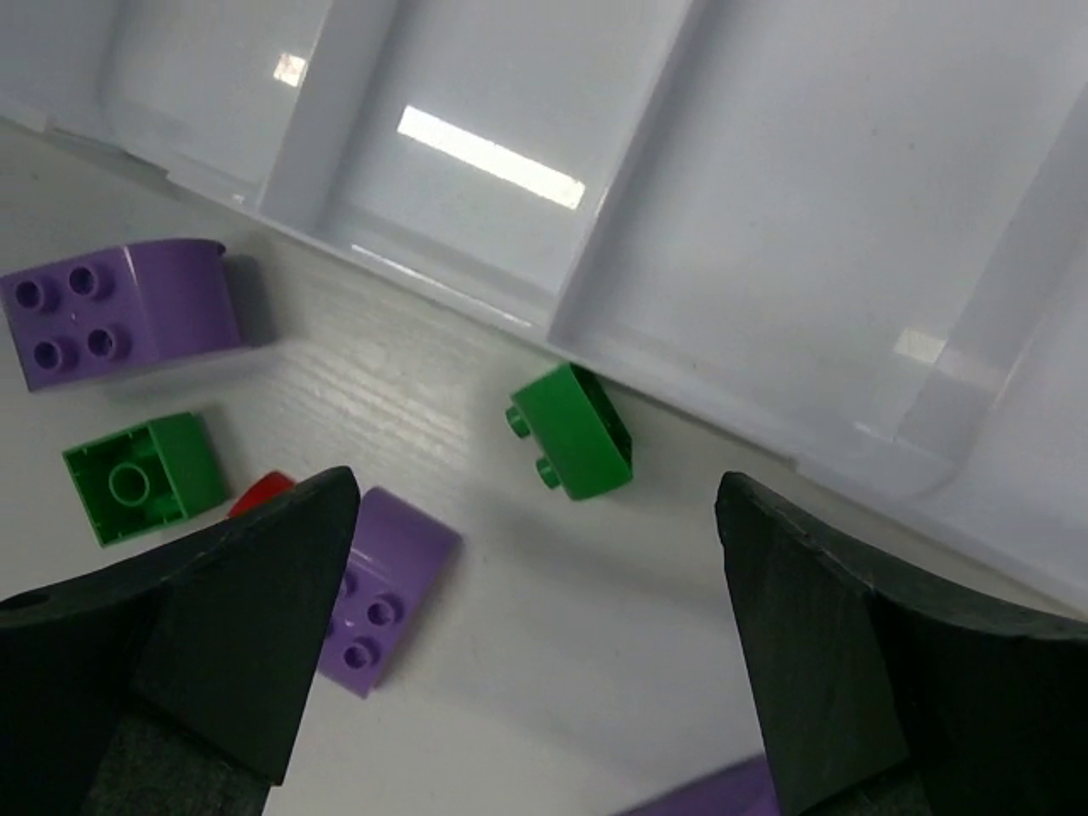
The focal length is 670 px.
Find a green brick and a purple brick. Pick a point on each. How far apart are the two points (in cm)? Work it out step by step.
Green brick: at (145, 476), depth ≈ 19.6 cm
Purple brick: at (114, 310), depth ≈ 17.3 cm
Gap across the image ≈ 4.7 cm
Depth gap = 19.6 - 17.3 = 2.3 cm
Total distance = sqrt(gap across the image^2 + depth gap^2) = sqrt(4.7^2 + 2.3^2) = 5.2 cm
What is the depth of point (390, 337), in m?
0.205
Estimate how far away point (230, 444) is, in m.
0.215
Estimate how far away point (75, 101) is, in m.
0.198
